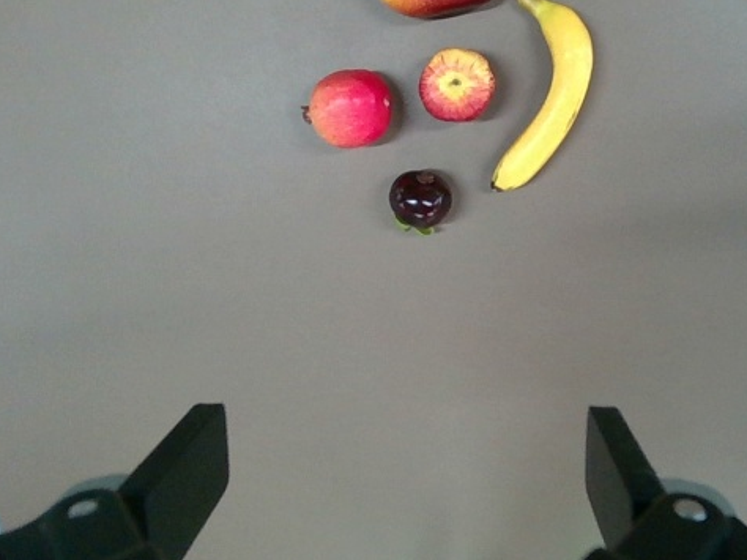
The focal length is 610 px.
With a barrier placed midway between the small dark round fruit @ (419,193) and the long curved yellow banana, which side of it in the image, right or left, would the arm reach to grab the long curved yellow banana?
right
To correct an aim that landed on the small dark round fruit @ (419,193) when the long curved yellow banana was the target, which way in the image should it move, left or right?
right
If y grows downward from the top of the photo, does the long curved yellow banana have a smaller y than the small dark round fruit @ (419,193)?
yes
